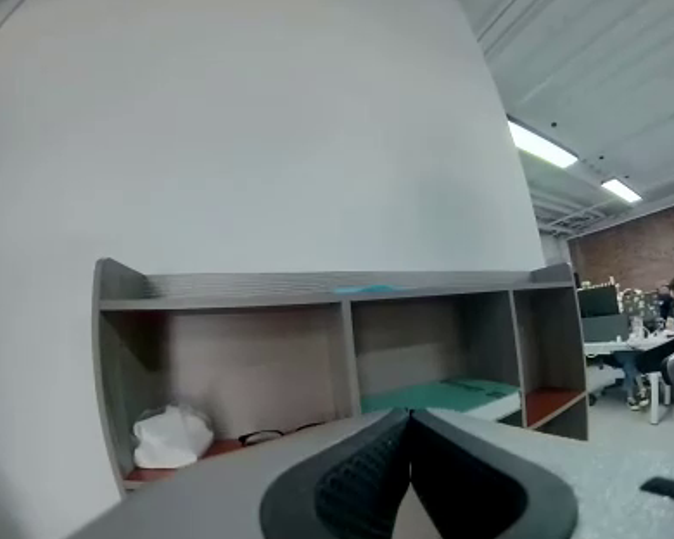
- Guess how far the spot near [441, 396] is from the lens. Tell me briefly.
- The depth is 375 mm.
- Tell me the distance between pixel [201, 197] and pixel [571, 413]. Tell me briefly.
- Looks like 946 mm.
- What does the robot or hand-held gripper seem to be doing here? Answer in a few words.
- Facing a shelf, perhaps to handle items
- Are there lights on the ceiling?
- Yes, there are bright lights on the ceiling.
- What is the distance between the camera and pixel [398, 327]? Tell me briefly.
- Around 481 mm.
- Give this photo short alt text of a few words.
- Gripper in front of a shelf in an office
